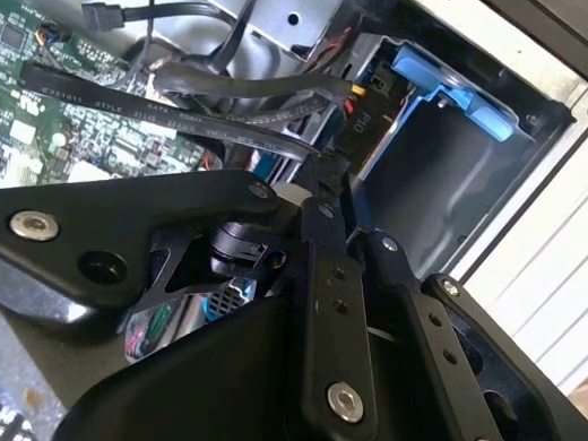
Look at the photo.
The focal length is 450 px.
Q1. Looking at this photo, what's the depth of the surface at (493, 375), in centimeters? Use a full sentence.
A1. From the lens, the surface at (493, 375) is about 9.7 cm away.

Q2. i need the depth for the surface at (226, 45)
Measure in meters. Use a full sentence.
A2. In this image, the depth of the surface at (226, 45) is roughly 0.197 m.

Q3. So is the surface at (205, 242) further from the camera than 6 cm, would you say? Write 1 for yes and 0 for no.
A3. 1

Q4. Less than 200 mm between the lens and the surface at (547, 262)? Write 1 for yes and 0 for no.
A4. 0

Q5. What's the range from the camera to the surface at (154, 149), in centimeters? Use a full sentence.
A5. The surface at (154, 149) has a depth from the camera of 29.6 cm.

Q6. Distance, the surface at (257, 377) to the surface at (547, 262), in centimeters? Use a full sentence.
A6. The real-world distance between the surface at (257, 377) and the surface at (547, 262) is approximately 35.4 cm.

